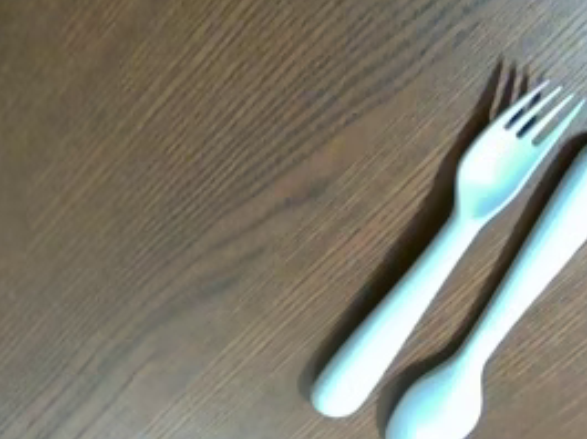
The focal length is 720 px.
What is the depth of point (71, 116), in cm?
25.6
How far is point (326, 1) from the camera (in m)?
0.241
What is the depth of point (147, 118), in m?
0.256
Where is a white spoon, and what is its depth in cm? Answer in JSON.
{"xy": [439, 404], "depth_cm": 29.0}
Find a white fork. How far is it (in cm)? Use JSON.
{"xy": [499, 165], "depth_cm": 25.5}
